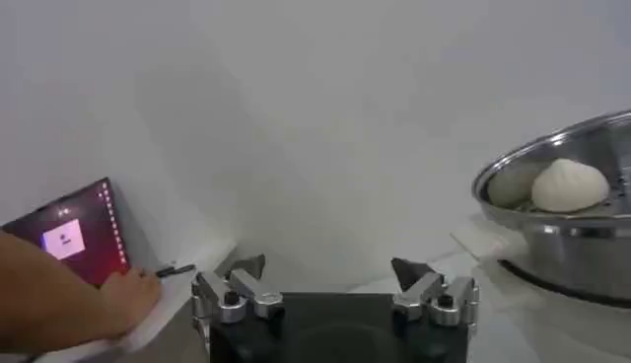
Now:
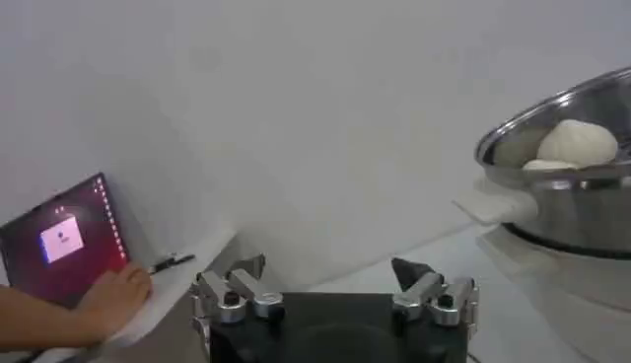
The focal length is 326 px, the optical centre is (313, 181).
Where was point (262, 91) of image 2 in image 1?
[270, 108]
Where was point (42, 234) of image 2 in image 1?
[45, 235]
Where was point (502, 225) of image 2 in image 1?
[495, 260]
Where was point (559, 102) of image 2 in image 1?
[553, 140]
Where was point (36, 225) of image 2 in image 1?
[40, 225]
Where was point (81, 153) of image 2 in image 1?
[88, 158]
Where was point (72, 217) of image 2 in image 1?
[75, 220]
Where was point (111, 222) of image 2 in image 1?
[114, 227]
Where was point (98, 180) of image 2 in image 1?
[103, 184]
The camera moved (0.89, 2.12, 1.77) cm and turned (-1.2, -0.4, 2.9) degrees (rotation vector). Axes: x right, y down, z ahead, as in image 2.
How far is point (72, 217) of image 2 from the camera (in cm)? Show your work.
Same point in image 1: (75, 220)
Lens distortion: small
With the camera's turn undone = (75, 220) rotated by (1.2, 0.4, -2.9) degrees = (81, 225)
Shift in x = 81 − 72 = 9 px, too small to triangulate
Depth ≈ 76.7 cm
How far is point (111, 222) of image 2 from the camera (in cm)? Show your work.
Same point in image 1: (114, 227)
Lens distortion: small
With the camera's turn undone = (114, 227) rotated by (1.2, 0.4, -2.9) degrees = (120, 230)
Shift in x = 120 − 111 = 9 px, too small to triangulate
Depth ≈ 74.0 cm
